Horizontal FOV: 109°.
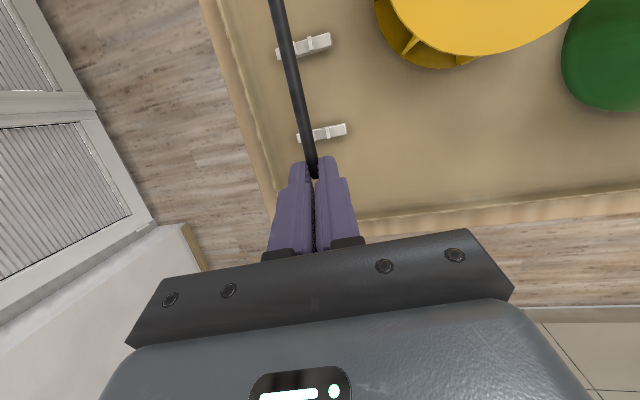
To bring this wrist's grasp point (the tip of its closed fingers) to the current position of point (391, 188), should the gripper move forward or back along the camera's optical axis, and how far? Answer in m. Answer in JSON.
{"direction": "forward", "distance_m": 0.047}

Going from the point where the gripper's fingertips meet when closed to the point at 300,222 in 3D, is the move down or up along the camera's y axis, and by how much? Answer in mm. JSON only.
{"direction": "down", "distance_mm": 24}

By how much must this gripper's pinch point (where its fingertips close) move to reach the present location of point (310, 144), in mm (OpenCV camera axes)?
(-3, -18, -15)

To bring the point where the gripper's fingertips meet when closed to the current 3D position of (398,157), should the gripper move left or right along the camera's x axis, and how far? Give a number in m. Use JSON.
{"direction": "right", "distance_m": 0.067}

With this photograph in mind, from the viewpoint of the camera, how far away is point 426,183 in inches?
7.62

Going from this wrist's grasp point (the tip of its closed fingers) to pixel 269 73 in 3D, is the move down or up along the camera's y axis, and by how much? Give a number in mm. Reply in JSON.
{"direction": "up", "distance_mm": 83}

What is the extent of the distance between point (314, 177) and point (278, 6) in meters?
0.089

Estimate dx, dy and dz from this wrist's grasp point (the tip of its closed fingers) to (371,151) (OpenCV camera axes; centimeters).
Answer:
(4.5, -2.5, 3.7)

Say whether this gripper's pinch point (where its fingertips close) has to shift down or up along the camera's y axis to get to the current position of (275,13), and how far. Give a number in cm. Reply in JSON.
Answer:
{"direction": "up", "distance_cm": 7.7}

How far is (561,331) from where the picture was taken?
1.078m

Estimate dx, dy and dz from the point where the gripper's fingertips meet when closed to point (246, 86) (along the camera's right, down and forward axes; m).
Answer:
(-0.053, -0.070, 0.019)

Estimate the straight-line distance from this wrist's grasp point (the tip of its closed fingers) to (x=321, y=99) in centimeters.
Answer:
6.9

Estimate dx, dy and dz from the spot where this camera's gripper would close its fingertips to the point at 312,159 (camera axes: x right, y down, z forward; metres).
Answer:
(-0.002, -0.010, -0.012)

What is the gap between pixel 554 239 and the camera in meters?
1.108

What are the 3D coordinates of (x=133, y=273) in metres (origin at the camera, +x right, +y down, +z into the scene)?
(-0.872, 0.344, 1.078)

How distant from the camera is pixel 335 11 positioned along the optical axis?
0.513 ft

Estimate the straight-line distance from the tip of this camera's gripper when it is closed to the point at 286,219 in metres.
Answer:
0.059

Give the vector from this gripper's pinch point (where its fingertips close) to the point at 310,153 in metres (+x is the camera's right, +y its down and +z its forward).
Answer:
(-0.003, -0.013, -0.013)
